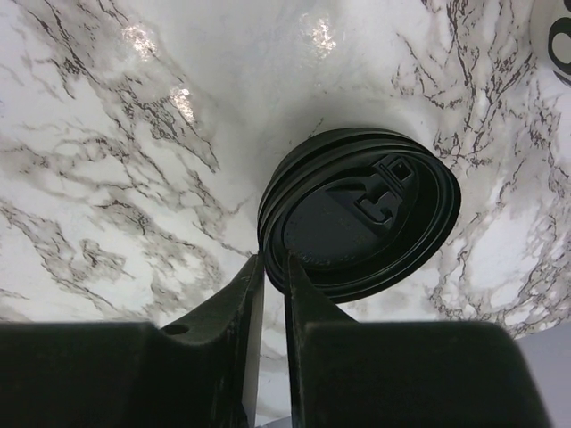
| the black lid @ <359, 202> left-right relation to gripper | right |
| forward gap from fingertips along the gripper's pointing direction to the black lid @ <359, 202> | 3.3 cm |
